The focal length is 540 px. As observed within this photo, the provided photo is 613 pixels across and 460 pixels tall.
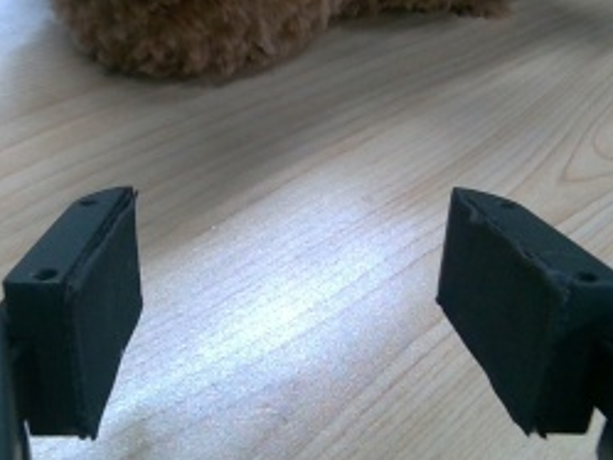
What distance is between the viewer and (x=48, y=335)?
0.228 ft

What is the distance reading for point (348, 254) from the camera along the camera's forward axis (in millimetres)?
171

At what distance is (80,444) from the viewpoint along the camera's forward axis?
11.9 centimetres

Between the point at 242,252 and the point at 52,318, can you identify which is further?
the point at 242,252

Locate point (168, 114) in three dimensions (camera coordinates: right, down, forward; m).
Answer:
(-0.051, -0.043, 0.194)

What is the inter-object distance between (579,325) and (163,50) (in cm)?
16.5

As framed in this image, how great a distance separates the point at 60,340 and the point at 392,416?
0.097 metres

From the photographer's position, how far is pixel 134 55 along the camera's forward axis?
191mm

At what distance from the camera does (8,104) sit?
0.180 meters

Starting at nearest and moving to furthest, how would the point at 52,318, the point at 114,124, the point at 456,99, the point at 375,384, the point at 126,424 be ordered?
the point at 52,318, the point at 126,424, the point at 375,384, the point at 114,124, the point at 456,99

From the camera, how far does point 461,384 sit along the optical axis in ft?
0.498

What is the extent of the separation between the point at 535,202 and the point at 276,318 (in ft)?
0.369

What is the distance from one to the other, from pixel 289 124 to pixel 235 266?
70 millimetres

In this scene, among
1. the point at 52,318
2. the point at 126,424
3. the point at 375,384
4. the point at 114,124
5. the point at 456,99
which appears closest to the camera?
the point at 52,318

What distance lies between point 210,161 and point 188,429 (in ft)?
0.300

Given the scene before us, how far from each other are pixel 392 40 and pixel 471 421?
7.00 inches

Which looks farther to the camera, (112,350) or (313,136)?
(313,136)

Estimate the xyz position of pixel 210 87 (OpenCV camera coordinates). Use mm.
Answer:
(-38, -56, 208)

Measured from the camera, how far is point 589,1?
32.5 cm

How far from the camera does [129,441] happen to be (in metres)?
0.122

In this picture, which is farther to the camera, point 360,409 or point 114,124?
point 114,124

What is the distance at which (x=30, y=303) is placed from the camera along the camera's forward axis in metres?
0.068

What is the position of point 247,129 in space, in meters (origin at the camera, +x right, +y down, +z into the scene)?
(-0.022, -0.037, 0.197)
